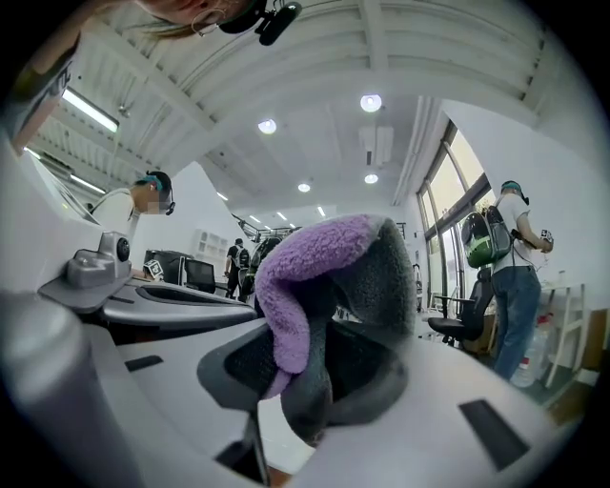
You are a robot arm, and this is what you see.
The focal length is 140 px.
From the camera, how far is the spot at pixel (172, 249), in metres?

2.446

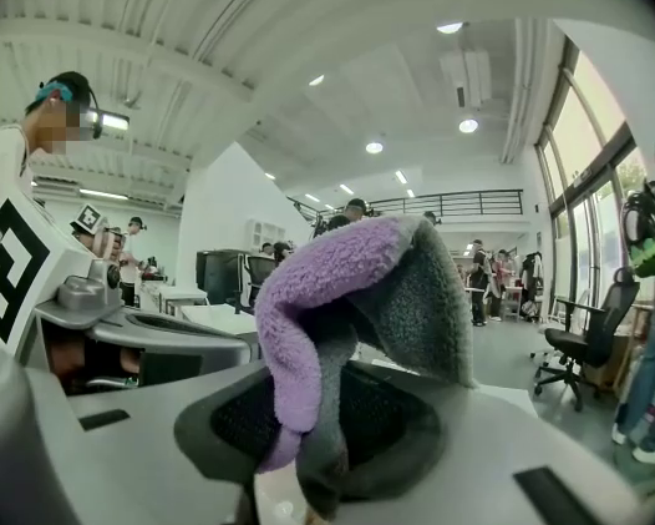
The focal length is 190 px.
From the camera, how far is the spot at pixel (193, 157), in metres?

2.359

